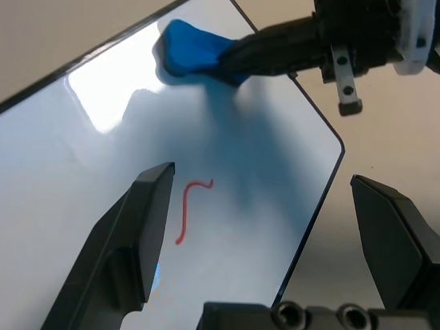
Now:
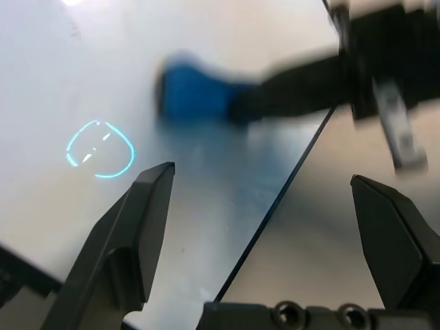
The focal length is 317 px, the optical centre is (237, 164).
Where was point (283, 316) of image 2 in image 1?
on the gripper
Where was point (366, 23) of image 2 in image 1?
moved
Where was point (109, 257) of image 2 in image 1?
on the gripper
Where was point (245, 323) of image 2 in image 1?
on the gripper
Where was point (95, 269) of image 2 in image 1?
on the gripper
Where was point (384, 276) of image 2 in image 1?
on the gripper
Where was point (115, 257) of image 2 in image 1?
on the gripper
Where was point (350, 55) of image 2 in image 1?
moved
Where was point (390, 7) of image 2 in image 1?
moved
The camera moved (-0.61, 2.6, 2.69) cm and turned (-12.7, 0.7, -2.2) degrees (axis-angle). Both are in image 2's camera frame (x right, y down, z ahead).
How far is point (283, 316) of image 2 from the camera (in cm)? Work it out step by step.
Match in image 1: it moves with the camera, so can't triangulate
Estimated depth ≈ 6.1 cm
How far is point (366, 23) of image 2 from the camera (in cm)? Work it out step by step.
Match in image 1: it moved, so can't triangulate
Estimated depth ≈ 16.2 cm
